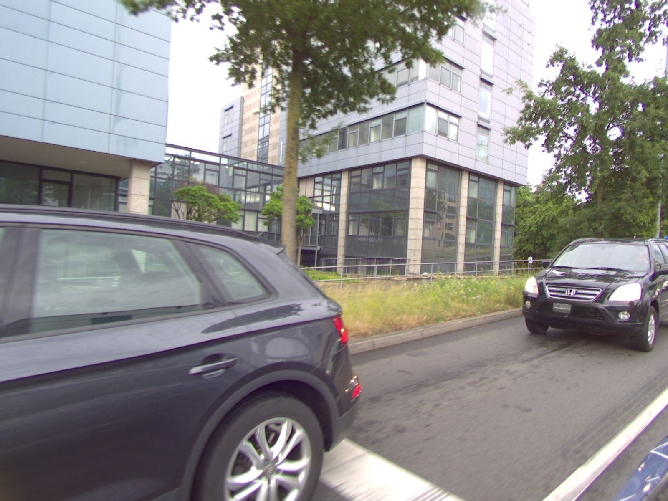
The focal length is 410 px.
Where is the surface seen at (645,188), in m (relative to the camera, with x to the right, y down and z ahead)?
(10.97, -2.11, 14.63)

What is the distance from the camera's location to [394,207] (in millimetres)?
29323

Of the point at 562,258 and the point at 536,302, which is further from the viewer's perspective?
the point at 562,258

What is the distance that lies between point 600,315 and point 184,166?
1435 inches

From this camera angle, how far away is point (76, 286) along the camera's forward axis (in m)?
1.75

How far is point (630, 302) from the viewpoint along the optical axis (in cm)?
586

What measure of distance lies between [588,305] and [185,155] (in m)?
31.5

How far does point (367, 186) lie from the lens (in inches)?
1414

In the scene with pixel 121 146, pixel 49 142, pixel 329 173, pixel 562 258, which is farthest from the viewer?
pixel 329 173

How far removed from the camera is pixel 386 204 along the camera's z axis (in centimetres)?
2998

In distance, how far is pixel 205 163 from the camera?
33.5 meters

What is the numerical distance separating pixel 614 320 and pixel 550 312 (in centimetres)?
84

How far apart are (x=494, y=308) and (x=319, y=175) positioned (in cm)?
3004

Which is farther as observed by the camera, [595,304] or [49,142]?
[49,142]

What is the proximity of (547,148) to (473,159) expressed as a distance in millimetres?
14605

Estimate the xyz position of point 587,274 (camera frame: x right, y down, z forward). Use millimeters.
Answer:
(3795, 352, 6230)

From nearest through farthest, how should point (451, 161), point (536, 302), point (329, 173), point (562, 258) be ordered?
point (536, 302) → point (562, 258) → point (451, 161) → point (329, 173)

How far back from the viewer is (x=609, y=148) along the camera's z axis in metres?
18.1

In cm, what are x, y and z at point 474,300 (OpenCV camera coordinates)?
(309, 106, 915)

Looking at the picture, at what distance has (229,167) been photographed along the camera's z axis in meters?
34.8

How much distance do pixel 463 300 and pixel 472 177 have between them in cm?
2421

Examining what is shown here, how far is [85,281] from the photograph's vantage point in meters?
1.87

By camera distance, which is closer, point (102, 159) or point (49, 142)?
point (49, 142)
